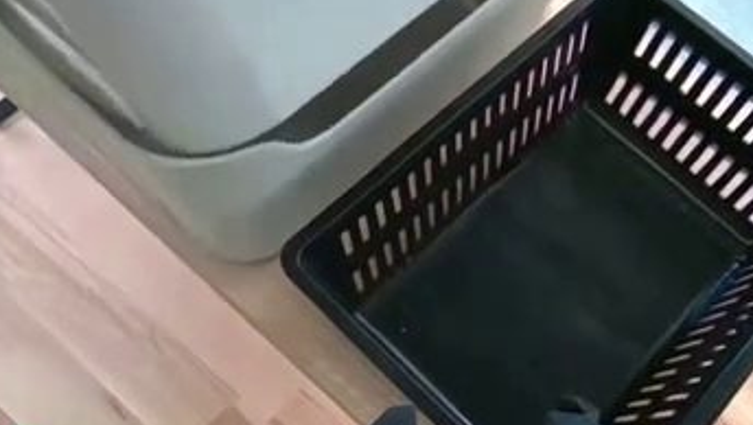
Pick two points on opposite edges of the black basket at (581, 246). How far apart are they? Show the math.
True size ≈ 11.1 cm
Opposite edges: (462, 96), (743, 378)
Apparent size = √((743 − 462)² + (378 − 96)²) = 398 px
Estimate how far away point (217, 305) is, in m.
0.402
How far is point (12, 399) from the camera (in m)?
0.378
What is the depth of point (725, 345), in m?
0.204
